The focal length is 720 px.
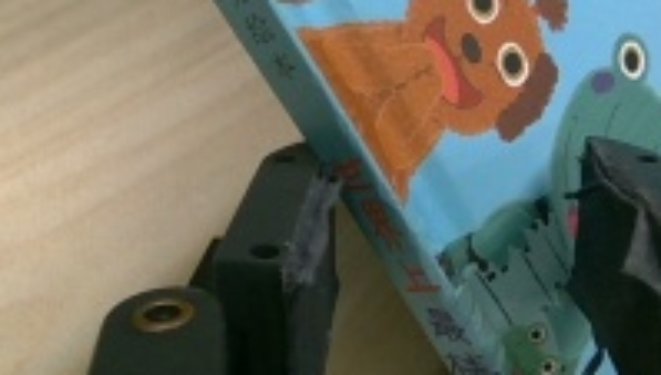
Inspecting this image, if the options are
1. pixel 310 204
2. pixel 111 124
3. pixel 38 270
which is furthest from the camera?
pixel 111 124

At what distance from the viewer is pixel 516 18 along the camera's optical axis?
9.9 cm

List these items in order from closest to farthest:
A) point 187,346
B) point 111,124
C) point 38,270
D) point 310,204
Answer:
point 187,346 < point 310,204 < point 38,270 < point 111,124

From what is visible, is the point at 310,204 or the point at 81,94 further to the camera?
the point at 81,94

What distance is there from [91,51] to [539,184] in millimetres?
143

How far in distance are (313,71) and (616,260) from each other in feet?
0.15

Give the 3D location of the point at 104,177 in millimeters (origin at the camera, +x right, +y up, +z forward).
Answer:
(-55, 3, 182)

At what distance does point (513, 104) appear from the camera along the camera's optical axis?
0.10m

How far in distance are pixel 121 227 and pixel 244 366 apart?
0.11 meters

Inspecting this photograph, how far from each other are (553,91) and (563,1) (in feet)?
0.05

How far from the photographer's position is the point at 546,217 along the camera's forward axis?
103 mm

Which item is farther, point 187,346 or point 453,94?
point 453,94

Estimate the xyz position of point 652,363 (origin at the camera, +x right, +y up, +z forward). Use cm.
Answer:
(3.5, -1.9, 7.7)

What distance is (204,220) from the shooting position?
184 mm

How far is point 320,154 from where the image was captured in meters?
0.10

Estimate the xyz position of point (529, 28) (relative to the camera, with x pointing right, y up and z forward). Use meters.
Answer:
(0.029, 0.023, 0.101)

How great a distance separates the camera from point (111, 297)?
0.17 m

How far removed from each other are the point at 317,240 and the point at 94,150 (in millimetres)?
120

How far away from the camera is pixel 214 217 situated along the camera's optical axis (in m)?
0.18

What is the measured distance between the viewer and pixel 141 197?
7.18 inches

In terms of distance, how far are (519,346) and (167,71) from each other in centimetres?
14.0

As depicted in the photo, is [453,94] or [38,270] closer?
[453,94]

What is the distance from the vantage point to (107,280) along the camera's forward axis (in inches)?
6.66
